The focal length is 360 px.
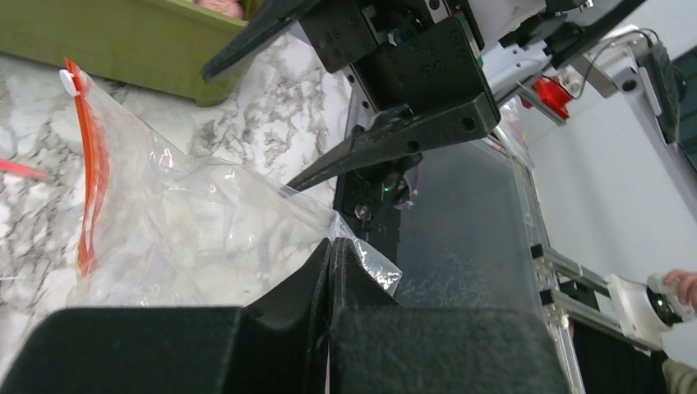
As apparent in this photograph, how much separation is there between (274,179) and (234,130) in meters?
0.092

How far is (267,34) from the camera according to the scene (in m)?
0.178

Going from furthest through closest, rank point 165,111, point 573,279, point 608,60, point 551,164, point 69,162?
point 551,164, point 573,279, point 608,60, point 165,111, point 69,162

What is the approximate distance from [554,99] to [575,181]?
59.77 inches

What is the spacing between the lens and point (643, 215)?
2165mm

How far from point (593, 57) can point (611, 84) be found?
70 mm

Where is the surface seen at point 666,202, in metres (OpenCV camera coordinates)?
(1.877, 0.005, 2.098)

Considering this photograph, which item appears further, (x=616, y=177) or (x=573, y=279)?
(x=616, y=177)

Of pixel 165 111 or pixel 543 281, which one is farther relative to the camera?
pixel 543 281

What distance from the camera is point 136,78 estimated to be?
430mm

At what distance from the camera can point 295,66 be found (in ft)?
2.167

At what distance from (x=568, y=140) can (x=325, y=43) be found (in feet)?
9.990

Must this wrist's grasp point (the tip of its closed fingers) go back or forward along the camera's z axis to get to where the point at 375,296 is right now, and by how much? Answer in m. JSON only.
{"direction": "back", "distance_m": 0.064}

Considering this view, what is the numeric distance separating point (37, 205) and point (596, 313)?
1.023 m

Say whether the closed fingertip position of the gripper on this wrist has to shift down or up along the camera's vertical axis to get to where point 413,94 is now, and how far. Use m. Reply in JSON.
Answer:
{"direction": "up", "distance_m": 0.080}

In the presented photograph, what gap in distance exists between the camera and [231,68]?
7.33 inches

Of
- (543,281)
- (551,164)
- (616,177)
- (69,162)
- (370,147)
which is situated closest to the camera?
(370,147)

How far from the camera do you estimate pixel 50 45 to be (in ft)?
1.211

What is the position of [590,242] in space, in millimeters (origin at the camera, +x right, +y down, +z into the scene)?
(1596, 275, 2360)

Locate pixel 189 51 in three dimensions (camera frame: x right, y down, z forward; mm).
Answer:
(-183, -170, 399)

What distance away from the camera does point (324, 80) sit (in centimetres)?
68.9

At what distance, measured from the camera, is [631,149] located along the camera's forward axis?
235.2 cm

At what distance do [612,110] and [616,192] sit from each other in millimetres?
645

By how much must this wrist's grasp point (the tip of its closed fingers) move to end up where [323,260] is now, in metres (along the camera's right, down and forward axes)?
(-0.002, 0.000, -0.035)

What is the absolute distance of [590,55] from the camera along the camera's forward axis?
71.2 centimetres

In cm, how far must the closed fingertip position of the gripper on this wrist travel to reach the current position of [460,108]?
9.4

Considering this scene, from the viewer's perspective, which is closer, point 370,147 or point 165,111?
point 370,147
